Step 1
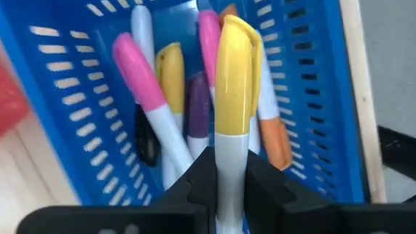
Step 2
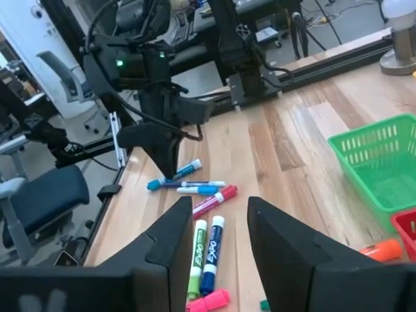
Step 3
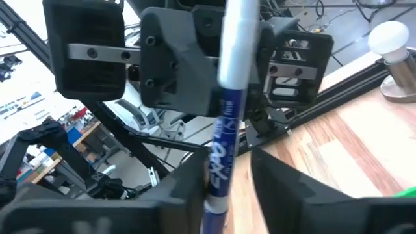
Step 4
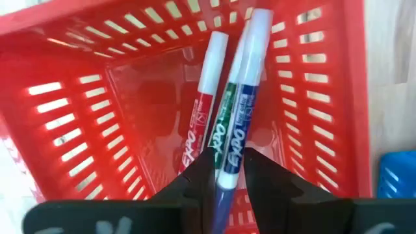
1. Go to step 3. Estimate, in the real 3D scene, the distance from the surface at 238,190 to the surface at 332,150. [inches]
About 8.9 inches apart.
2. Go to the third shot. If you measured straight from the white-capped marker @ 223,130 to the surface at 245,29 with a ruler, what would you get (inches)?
About 1.4 inches.
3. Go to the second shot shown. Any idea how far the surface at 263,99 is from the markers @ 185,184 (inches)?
My estimate is 12.4 inches.
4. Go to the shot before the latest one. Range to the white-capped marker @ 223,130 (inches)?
3.1 inches or so.
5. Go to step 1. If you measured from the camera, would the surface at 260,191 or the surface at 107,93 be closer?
Closer: the surface at 260,191
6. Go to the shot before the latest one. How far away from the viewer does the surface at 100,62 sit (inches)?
About 5.4 inches from the camera.
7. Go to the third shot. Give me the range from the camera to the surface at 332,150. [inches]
Roughly 17.0 inches from the viewpoint.
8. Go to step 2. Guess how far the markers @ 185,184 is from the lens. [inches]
That's 21.1 inches.
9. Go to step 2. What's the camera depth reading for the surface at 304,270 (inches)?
About 2.5 inches.
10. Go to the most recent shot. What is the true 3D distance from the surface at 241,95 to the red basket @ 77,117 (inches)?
3.0 inches
